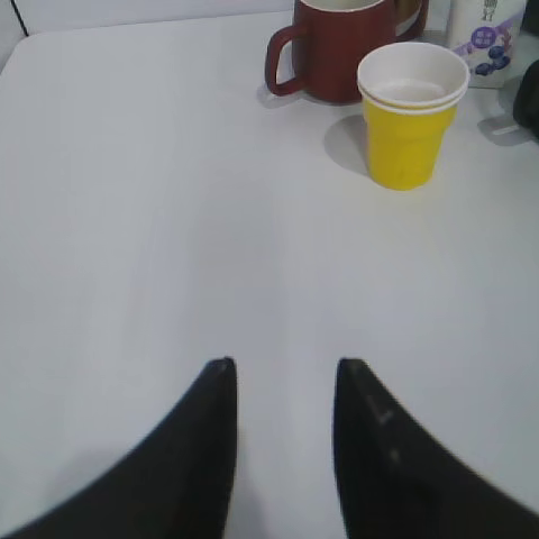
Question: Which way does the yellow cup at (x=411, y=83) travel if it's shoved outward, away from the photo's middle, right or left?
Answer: right

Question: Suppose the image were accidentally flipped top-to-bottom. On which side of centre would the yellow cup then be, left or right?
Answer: right

